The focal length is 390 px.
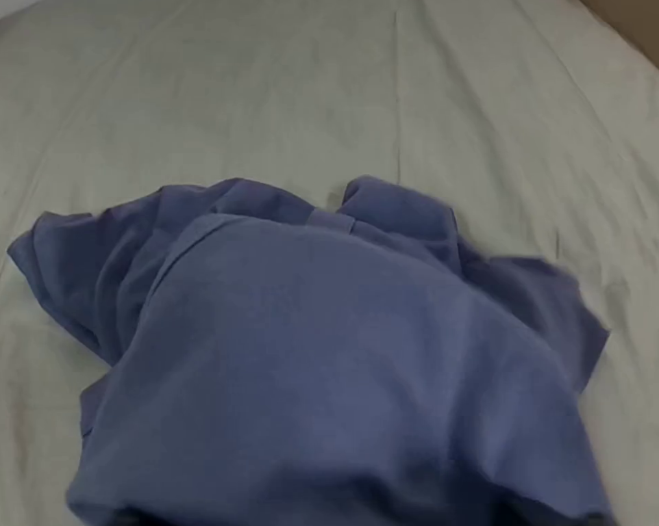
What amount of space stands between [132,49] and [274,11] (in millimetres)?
165

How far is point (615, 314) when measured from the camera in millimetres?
200

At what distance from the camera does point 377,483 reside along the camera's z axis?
8.7 cm

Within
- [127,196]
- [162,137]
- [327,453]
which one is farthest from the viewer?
[162,137]

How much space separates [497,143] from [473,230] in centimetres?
9.8

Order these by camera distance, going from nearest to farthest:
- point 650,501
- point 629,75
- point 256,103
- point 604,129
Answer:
point 650,501
point 256,103
point 604,129
point 629,75

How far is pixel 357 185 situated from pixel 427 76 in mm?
166

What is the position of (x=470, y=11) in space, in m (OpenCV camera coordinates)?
(0.184, -0.361, 0.457)

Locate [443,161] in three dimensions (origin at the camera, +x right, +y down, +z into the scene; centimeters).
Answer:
(7.7, -7.3, 25.9)

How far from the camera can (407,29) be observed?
1.276 feet

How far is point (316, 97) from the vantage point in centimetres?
29.5

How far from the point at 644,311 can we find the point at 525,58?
1.077 ft

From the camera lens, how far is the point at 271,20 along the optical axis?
0.39m

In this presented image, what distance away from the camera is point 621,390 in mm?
174

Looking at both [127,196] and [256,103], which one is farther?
[256,103]

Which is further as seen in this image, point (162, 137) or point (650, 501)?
point (162, 137)

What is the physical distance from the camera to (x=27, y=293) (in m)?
0.19

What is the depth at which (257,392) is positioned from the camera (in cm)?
8.7

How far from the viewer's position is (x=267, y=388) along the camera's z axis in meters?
0.09

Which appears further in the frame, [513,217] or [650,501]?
[513,217]

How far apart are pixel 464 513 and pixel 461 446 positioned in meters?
0.02

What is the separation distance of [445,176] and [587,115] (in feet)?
0.74

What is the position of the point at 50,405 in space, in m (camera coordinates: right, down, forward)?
(-0.146, 0.066, 0.158)
